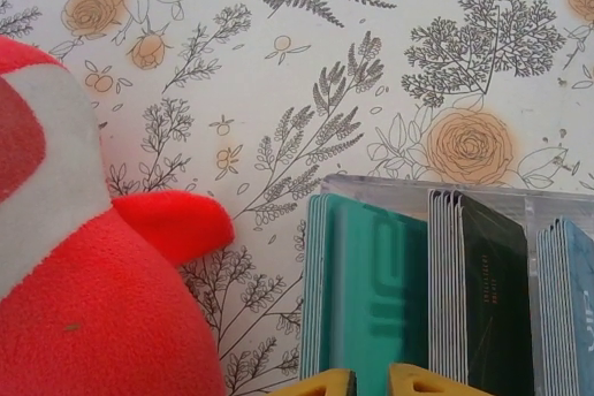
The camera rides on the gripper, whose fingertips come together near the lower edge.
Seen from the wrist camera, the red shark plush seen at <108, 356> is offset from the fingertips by 3.0 inches to the left.
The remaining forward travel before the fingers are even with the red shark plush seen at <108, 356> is 1.2 inches.
